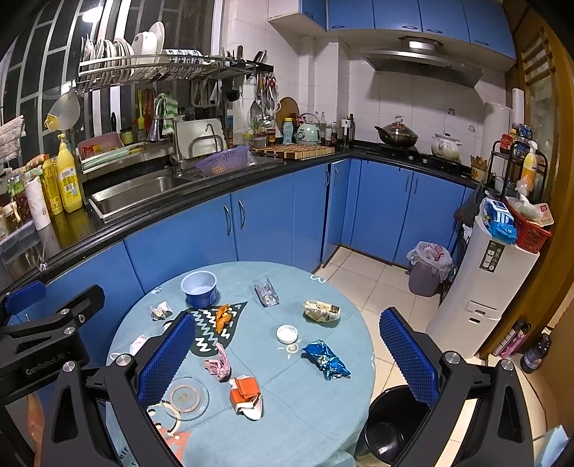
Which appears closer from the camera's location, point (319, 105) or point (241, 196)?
point (241, 196)

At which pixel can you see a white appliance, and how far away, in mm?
[480, 287], 697 mm

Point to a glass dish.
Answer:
(186, 398)

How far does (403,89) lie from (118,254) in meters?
2.148

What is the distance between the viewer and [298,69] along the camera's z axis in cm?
154.8

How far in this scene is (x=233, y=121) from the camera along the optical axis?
1228mm

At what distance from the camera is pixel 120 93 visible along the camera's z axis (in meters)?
0.684

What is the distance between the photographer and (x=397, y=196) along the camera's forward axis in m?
1.401

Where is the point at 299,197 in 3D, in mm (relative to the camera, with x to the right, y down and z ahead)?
(60, -174, 1086)

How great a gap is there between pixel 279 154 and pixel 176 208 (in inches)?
25.07

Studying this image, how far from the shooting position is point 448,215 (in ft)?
4.004

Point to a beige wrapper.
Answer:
[321,310]

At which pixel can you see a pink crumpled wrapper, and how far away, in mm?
[219,363], 327 mm

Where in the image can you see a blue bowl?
[199,288]

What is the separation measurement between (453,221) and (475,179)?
36.6 cm

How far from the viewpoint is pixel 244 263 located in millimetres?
637

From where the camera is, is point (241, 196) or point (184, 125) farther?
point (184, 125)

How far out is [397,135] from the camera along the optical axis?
140.6cm

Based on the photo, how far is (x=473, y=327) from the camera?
75.8 centimetres

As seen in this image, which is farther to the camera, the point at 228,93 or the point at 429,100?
the point at 429,100

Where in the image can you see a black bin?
(395, 428)

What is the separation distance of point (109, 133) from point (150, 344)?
1.034m

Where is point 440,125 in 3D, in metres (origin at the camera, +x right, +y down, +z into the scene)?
(1.258, -0.914, 1.411)
